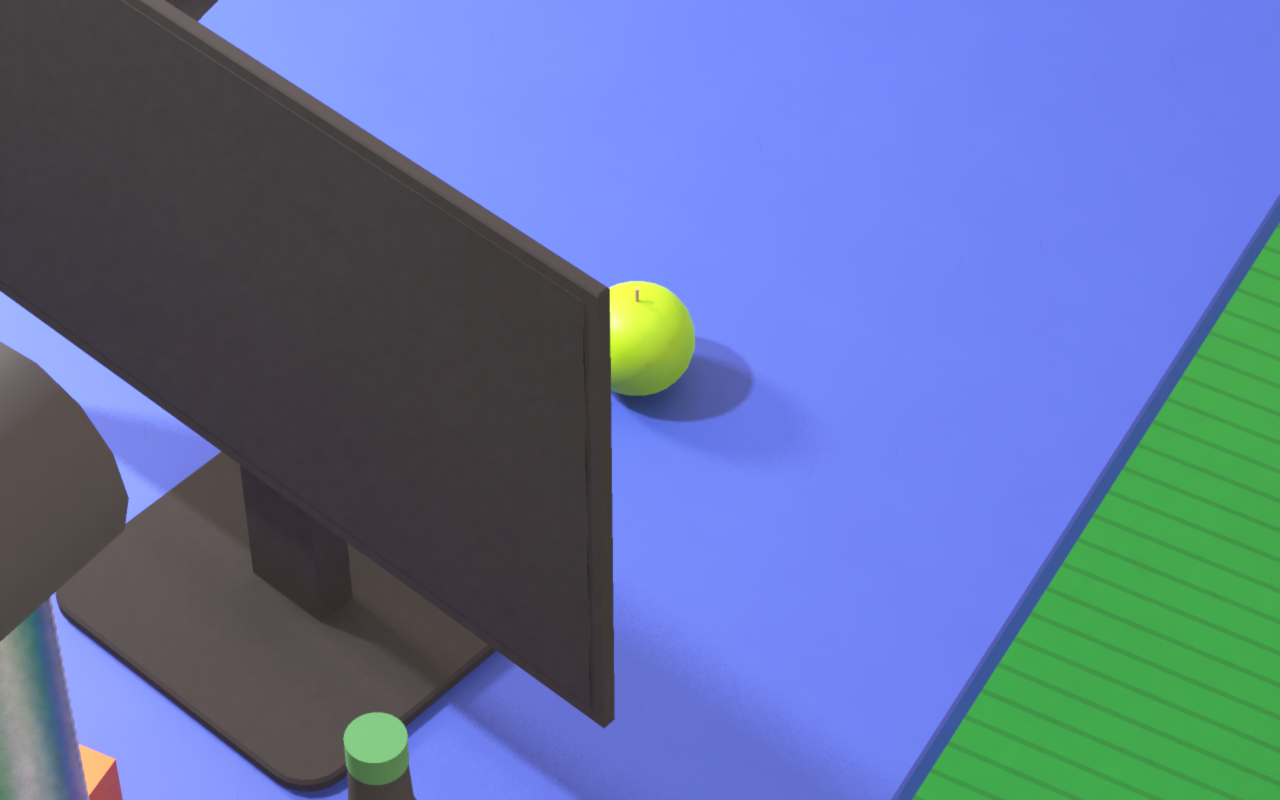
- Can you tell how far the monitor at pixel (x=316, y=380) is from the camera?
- Looking through the camera, the monitor at pixel (x=316, y=380) is about 1.85m away.
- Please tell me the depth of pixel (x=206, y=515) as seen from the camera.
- From the lens, pixel (x=206, y=515) is about 2.09m away.
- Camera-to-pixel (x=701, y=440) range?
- By my estimate, pixel (x=701, y=440) is 2.14m from the camera.
